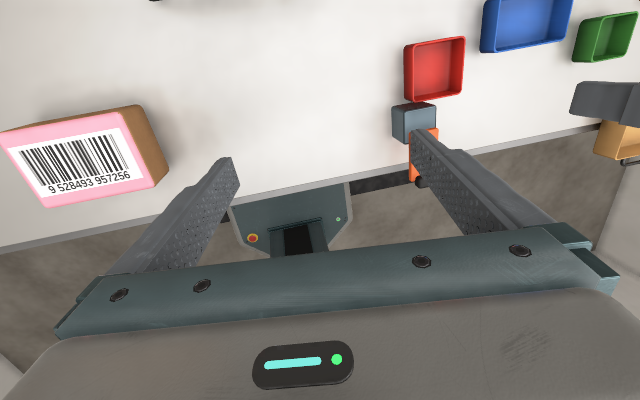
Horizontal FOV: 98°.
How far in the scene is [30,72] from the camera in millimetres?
415

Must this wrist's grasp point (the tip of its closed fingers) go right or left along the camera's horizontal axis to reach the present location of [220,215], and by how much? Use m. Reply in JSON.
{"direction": "left", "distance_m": 0.062}

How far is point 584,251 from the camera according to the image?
0.264ft

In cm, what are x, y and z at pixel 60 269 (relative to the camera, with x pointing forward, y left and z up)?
(149.6, 138.5, -37.1)

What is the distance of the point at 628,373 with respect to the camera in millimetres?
44

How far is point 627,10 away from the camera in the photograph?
1.660 ft

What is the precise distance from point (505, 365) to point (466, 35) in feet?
1.904

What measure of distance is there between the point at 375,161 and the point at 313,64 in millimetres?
215

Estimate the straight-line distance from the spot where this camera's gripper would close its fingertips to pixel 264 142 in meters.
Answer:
0.332

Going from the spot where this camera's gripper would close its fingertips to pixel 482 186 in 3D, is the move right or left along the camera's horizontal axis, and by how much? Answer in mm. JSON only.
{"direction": "right", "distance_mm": 67}

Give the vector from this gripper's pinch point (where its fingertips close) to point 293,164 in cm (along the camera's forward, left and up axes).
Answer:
(33.4, 5.2, 3.8)

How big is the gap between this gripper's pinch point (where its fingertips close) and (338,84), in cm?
33.1

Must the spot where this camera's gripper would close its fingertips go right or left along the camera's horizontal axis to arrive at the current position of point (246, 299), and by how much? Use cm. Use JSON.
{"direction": "left", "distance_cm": 1.9}

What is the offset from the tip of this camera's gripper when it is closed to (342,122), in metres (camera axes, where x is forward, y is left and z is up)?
(0.312, -0.041, 0.113)

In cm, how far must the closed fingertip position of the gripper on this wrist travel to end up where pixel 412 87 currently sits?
34.5

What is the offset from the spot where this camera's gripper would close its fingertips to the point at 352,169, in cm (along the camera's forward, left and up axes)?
(35.7, -6.5, 3.1)

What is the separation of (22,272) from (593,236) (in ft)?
11.701

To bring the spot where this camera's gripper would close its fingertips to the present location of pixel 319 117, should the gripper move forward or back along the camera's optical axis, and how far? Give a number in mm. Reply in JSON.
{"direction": "forward", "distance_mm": 302}

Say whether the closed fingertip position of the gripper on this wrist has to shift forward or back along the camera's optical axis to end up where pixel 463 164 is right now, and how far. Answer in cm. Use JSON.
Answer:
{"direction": "back", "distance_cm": 7.0}

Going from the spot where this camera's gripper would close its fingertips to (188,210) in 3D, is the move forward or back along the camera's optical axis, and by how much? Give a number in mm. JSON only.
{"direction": "back", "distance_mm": 66}
